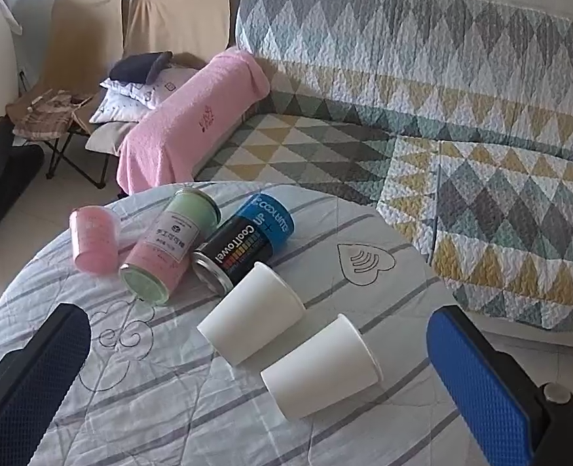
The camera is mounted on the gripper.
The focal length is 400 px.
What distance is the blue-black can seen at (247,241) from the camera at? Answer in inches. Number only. 17.1
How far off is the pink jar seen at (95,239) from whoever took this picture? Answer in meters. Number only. 0.450
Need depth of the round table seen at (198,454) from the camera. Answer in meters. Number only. 0.323
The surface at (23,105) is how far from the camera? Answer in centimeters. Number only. 164.2
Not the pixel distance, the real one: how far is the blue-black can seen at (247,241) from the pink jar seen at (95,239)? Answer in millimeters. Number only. 189
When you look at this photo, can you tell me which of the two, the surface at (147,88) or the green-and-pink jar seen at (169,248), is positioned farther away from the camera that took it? surface at (147,88)
